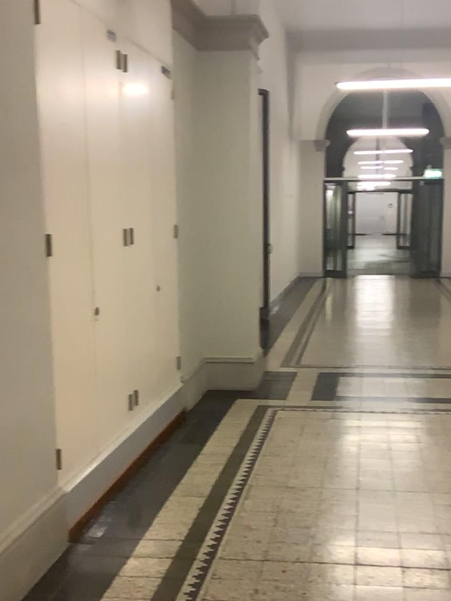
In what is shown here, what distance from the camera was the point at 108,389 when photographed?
4.72 meters

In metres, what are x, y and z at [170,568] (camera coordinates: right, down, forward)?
(-0.24, 1.15, 3.66)

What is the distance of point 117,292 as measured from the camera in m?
4.84

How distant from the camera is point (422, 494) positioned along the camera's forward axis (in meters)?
4.47

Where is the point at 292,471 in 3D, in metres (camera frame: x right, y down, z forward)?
(0.38, 0.98, 4.93)

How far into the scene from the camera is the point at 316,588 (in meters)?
3.43

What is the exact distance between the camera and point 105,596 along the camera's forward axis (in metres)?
3.39

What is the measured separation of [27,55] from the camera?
3.52 meters

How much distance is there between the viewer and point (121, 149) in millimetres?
4862

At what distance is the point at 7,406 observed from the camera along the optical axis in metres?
3.35

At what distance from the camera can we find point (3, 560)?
127 inches

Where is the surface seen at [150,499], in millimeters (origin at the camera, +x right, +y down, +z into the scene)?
(-398, 1046, 4516)
